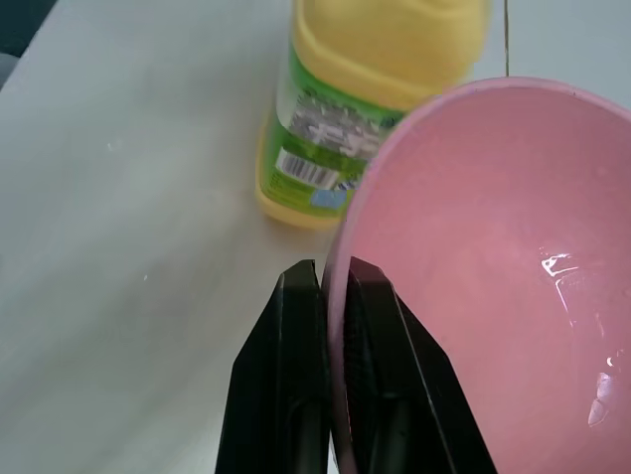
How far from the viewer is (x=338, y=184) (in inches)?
7.04

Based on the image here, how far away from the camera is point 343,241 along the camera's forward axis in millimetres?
78

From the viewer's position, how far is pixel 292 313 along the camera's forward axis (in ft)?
0.222

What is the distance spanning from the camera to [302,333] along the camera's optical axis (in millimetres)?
64

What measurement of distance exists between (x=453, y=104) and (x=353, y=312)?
56 millimetres

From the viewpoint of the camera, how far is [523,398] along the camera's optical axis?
14.0cm

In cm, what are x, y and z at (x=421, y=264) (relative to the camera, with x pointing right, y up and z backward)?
(3.6, -0.9, -13.4)

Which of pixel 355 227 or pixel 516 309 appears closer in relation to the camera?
pixel 355 227

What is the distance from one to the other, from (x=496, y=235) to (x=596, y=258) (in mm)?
39

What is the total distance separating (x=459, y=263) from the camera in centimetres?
14.0

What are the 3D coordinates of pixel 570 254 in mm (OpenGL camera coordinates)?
(96, -7, -147)

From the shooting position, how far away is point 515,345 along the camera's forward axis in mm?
143

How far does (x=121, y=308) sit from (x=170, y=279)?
0.103 feet

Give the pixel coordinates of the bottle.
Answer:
[376,59]

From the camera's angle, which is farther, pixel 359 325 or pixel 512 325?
pixel 512 325

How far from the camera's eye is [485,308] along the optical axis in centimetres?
14.2

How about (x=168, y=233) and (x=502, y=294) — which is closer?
(x=502, y=294)

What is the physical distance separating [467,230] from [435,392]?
0.091 meters
